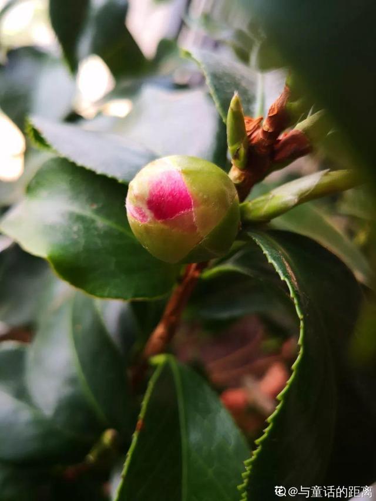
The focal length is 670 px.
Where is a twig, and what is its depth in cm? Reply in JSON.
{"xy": [169, 318], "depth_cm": 13.0}
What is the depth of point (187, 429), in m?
0.122
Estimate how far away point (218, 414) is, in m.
0.124
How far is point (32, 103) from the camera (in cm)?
17.4
